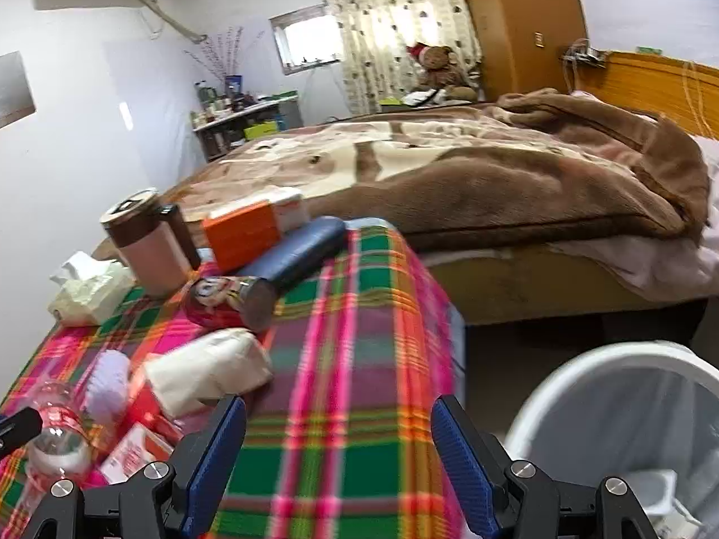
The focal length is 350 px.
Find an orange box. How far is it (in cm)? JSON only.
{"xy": [245, 232], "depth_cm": 39.6}
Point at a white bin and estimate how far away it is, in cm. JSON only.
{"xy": [625, 407], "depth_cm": 19.7}
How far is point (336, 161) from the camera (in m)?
0.922
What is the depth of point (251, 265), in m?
0.368
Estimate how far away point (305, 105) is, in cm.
236.7
